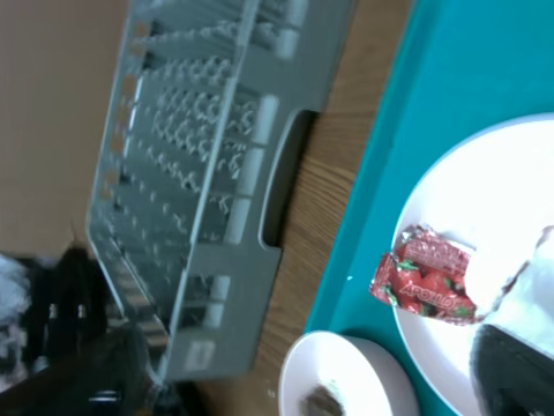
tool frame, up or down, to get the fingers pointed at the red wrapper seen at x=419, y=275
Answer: down
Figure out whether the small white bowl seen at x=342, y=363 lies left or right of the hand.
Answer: right
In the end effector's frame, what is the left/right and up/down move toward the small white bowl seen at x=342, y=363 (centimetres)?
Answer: right 2.8; down 17.2
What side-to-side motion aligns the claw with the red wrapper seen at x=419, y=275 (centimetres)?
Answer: right 7.3
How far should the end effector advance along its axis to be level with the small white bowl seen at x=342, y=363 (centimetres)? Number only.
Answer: 15.3
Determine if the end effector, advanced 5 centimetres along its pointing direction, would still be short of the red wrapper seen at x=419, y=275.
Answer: Yep
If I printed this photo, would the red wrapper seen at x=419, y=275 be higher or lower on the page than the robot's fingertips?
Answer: Higher
